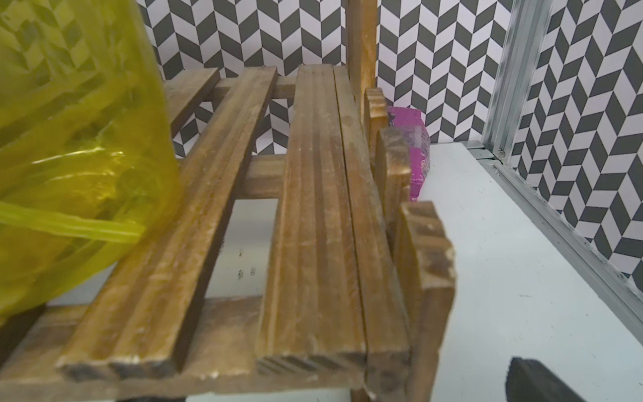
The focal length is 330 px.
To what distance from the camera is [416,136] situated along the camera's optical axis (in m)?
0.399

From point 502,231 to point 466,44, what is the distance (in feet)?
0.791

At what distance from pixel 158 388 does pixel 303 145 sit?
9.2cm

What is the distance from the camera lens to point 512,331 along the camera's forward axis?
10.20 inches

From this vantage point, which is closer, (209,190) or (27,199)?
(27,199)

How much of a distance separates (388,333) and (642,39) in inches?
15.13

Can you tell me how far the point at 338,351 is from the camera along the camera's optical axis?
70 mm

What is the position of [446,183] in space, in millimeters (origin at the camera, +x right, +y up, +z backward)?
(153, 21, -414)

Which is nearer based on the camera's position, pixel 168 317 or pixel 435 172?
pixel 168 317

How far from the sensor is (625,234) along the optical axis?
337mm

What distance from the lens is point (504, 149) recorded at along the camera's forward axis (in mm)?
486

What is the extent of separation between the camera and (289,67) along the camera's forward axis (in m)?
0.429

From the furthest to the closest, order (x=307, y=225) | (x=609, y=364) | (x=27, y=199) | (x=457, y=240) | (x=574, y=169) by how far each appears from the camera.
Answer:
(x=574, y=169), (x=457, y=240), (x=609, y=364), (x=307, y=225), (x=27, y=199)

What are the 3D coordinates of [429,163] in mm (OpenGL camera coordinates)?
(137, 45, -428)

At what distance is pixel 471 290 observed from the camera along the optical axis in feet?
0.949

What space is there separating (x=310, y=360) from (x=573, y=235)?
420mm

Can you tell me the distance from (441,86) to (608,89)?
182mm

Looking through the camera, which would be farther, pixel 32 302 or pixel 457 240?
pixel 457 240

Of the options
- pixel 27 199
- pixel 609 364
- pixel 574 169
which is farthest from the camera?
pixel 574 169

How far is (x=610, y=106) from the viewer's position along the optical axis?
1.099 feet

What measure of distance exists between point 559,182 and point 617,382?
0.244m

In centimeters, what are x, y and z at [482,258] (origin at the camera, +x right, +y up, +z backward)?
(14.9, -4.9, -32.0)

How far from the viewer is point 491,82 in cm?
46.9
